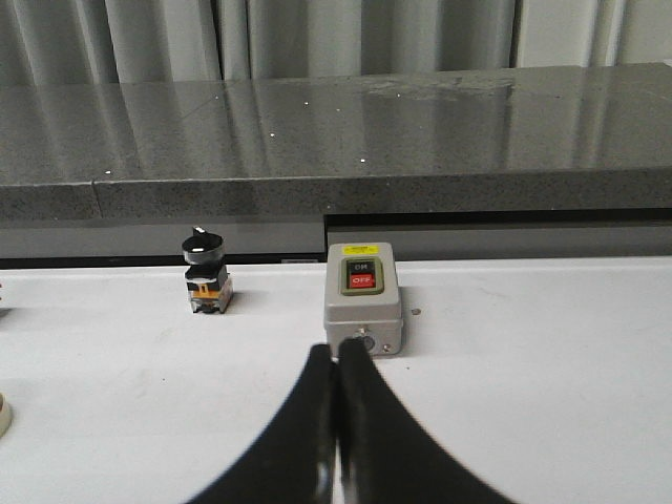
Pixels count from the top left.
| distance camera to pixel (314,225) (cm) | 53 |
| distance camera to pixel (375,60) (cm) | 107 |
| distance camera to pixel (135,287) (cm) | 51 |
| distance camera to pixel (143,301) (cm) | 49 |
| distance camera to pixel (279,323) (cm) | 44 |
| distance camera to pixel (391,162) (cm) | 52 |
